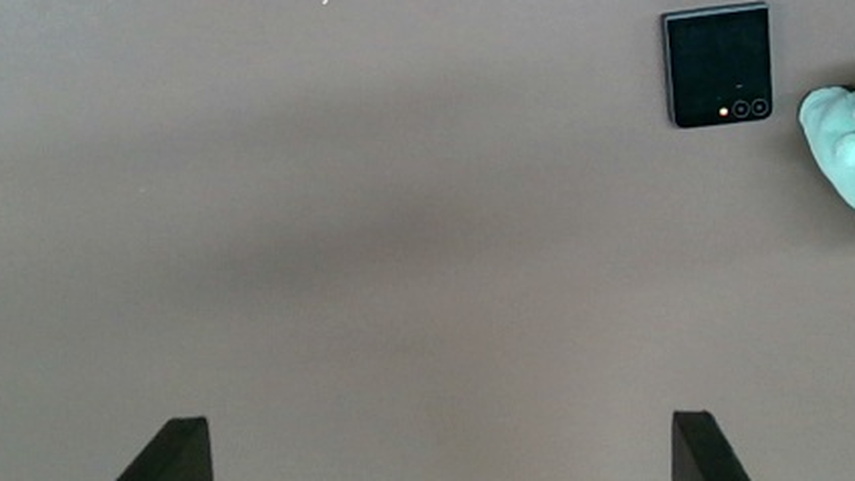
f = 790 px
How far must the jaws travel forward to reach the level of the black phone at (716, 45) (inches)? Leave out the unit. 15.5
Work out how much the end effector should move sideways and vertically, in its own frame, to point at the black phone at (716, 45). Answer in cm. 17.0 to the right; 8.4 up
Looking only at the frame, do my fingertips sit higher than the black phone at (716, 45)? no
